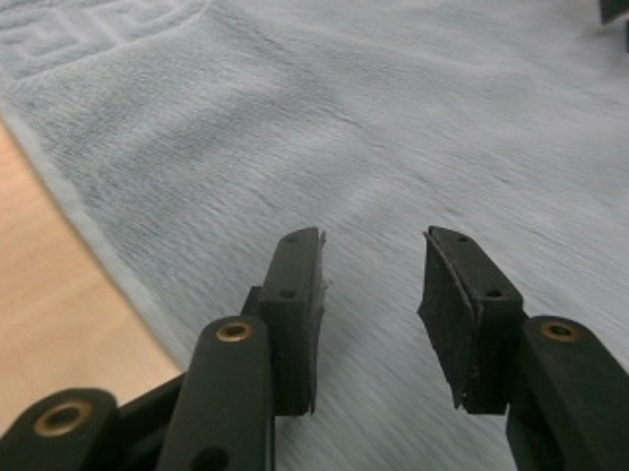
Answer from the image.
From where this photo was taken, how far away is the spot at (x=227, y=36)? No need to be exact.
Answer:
Approximately 0.22 m
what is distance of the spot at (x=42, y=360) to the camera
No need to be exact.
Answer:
Approximately 0.12 m
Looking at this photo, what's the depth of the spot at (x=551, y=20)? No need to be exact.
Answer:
Approximately 0.29 m
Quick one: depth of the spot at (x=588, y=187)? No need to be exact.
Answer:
Approximately 0.20 m
